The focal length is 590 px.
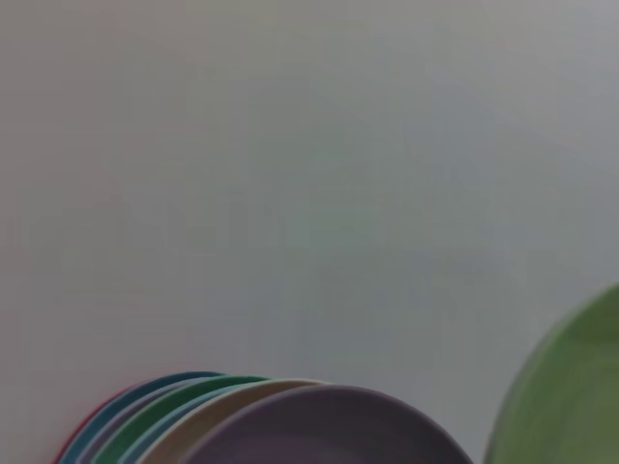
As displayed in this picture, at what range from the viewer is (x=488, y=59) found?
1.814 ft

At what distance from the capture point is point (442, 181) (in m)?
0.52

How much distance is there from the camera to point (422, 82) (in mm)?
530

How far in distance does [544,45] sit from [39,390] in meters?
0.53

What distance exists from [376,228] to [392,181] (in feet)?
0.15

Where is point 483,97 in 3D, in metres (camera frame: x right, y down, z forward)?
(0.166, -0.127, 0.548)

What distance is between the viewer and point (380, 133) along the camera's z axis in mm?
513

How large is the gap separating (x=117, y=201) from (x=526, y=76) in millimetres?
392

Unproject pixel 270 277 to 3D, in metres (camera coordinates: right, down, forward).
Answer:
(-0.026, 0.035, 0.467)

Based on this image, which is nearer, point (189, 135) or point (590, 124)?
point (189, 135)

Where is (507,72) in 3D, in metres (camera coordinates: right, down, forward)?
(0.192, -0.152, 0.558)

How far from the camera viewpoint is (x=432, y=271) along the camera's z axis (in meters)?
0.51

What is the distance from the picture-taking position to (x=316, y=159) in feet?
1.62

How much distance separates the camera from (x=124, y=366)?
427 millimetres

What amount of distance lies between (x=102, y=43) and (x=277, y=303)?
0.798 feet

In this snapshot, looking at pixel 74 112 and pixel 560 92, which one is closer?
pixel 74 112

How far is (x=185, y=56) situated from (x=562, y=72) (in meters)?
0.36

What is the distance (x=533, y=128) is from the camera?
0.56m

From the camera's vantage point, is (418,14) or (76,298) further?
(418,14)

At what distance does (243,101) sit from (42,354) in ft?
0.80

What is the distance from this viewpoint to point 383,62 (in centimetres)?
52.1
